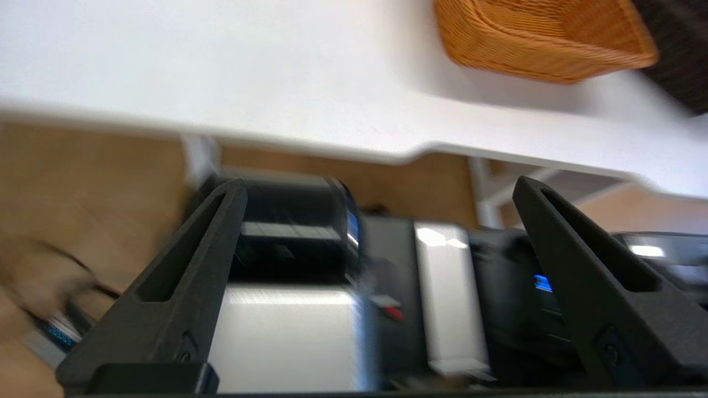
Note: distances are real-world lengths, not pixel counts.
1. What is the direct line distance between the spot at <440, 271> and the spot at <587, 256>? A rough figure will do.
11 inches
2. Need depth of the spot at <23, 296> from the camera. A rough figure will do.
31 inches
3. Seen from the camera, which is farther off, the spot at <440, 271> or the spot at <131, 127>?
the spot at <440, 271>
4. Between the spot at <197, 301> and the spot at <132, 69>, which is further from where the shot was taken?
the spot at <132, 69>
